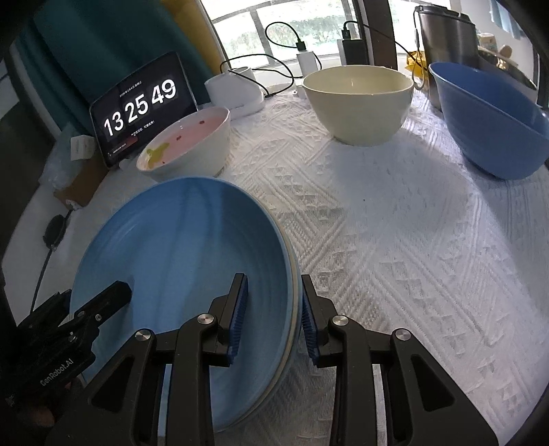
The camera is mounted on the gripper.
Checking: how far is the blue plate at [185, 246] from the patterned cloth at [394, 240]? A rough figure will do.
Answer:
0.16 m
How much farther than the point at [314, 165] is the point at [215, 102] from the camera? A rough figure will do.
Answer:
0.14 m
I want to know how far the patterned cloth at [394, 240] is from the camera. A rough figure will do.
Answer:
0.13 m
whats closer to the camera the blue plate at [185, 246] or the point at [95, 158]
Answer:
the blue plate at [185, 246]
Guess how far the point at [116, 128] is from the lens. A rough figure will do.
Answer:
0.33 m
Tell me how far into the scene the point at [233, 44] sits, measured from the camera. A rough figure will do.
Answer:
1.30 m
